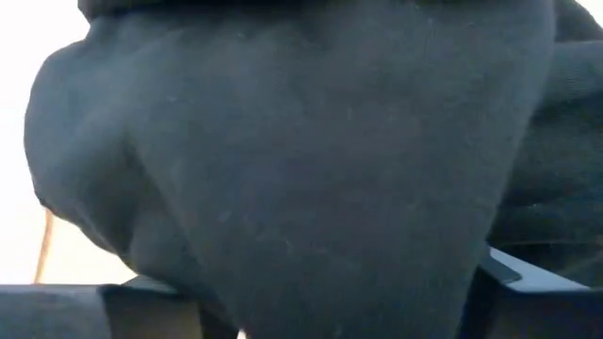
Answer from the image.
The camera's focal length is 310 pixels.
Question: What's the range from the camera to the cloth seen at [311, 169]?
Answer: 5.9 cm

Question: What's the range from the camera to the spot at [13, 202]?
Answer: 16.3 cm

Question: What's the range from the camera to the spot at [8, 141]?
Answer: 17.2 cm

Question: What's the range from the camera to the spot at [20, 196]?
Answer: 16.3 cm

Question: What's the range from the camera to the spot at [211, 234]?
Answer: 5.9 cm

